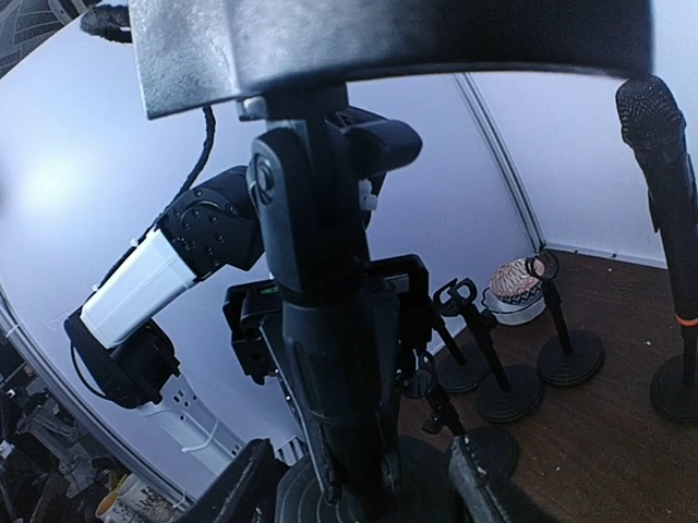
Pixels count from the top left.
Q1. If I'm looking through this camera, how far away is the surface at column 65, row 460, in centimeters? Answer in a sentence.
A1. Relative to the camera, the surface at column 65, row 460 sits at a depth of 85.1 cm.

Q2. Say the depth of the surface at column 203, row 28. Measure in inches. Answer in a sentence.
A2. Along the camera's viewing axis, the surface at column 203, row 28 is 2.1 in out.

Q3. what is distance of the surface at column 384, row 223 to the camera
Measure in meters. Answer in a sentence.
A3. From where the picture was taken, the surface at column 384, row 223 is about 0.707 m away.

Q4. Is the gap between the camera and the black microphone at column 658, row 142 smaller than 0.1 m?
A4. no

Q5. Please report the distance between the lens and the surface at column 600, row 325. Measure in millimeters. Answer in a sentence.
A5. The surface at column 600, row 325 lies at roughly 518 mm from the camera.

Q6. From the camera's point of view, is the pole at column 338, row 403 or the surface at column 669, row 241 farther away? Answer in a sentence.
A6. Comparing the surface at column 669, row 241 with the pole at column 338, row 403, the object at greater depth is the surface at column 669, row 241.

